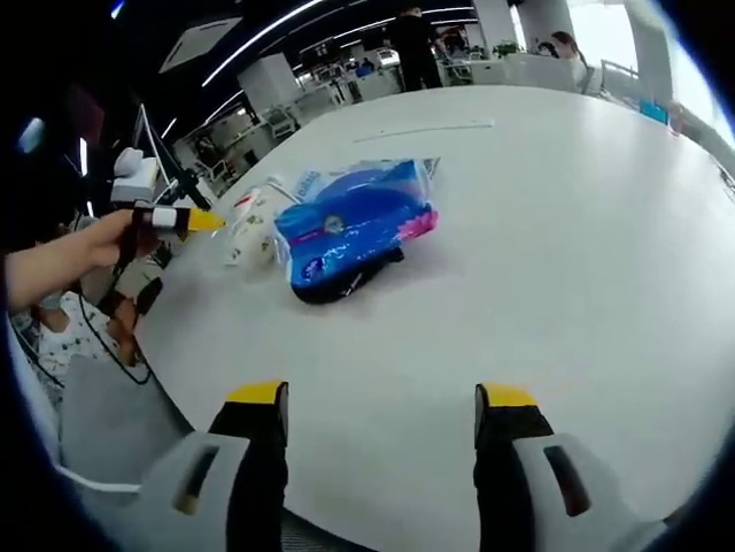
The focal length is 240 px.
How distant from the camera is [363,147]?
16.89 inches

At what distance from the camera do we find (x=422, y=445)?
0.115 meters

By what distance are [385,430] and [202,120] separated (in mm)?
6277

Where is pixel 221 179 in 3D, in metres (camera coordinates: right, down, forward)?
(-3.020, -1.916, 3.650)

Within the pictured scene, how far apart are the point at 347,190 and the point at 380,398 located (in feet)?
0.546

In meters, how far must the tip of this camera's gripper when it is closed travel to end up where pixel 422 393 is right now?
0.024

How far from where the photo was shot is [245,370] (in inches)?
7.34

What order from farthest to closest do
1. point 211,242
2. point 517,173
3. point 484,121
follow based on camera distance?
point 211,242 > point 484,121 > point 517,173

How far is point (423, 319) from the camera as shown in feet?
0.554

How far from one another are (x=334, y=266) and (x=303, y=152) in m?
0.528

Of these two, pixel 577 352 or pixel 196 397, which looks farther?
pixel 196 397

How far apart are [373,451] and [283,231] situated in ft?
0.587

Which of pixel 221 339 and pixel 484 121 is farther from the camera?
pixel 484 121

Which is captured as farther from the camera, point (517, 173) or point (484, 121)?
point (484, 121)

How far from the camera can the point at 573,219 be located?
0.175 metres

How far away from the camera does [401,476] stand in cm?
10.6

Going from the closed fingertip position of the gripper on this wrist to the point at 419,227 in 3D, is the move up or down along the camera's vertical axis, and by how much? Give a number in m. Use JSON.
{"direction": "up", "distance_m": 0.095}

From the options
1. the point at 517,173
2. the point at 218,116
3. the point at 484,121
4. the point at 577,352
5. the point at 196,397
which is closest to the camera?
the point at 577,352

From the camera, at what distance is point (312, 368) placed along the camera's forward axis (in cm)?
17.0

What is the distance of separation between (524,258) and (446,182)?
5.66 inches

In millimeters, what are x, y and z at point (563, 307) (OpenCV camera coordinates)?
(132, 20, 135)

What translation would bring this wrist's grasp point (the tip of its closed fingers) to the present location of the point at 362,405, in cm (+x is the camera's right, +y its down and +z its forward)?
(-2.1, 2.6, 1.5)

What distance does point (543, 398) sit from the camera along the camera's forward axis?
0.350ft

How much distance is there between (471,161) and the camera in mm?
283

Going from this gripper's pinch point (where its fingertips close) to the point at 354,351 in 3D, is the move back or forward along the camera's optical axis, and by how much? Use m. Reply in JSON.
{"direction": "forward", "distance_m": 0.042}

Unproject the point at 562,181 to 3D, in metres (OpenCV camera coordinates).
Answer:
(0.222, -0.119, 0.211)

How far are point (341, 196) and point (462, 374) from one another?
166mm
